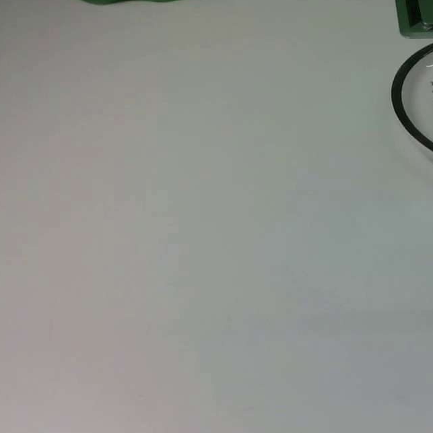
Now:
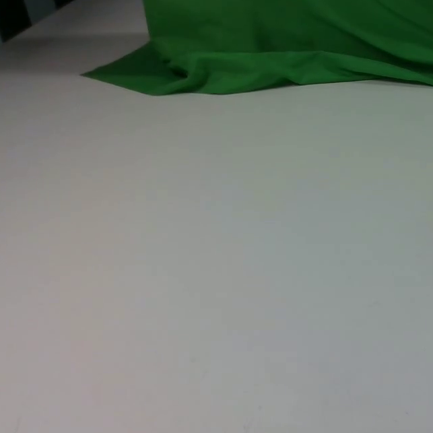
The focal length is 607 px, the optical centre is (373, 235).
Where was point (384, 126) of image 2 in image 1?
[322, 37]
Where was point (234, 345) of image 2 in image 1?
[210, 254]
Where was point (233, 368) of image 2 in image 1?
[212, 273]
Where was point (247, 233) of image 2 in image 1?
[208, 154]
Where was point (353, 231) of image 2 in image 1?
[299, 149]
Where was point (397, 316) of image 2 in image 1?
[338, 225]
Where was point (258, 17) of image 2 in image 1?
out of view
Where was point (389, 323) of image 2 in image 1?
[332, 231]
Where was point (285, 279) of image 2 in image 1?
[246, 195]
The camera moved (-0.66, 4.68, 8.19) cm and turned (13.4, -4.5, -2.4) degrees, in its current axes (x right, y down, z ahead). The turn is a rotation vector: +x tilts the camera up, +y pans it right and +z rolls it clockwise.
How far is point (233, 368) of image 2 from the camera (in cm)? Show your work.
In image 1: (212, 273)
Lens distortion: small
With the camera's turn undone = (212, 273) rotated by (-13.4, 4.5, 2.4) degrees = (252, 412)
Disparity in y = 412 - 368 = 44 px
Pixels from centre = 412 - 235 = 177 px
Depth = (focal length · move down - pixels from centre · move ahead) / disparity = (607 · 4.68 - 177 · 8.19) / 44 = (2840.76 - 1449.63) / 44 = 1391.13 / 44 = 31.6 cm
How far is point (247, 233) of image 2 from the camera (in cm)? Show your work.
In image 1: (208, 154)
Lens distortion: small
With the camera's turn undone = (208, 154) rotated by (-13.4, 4.5, 2.4) degrees = (260, 291)
Disparity in y = 291 - 233 = 58 px
Pixels from centre = 291 - 235 = 56 px
Depth = (focal length · move down - pixels from centre · move ahead) / disparity = (607 · 4.68 - 56 · 8.19) / 58 = (2840.76 - 458.64) / 58 = 2382.12 / 58 = 41.1 cm
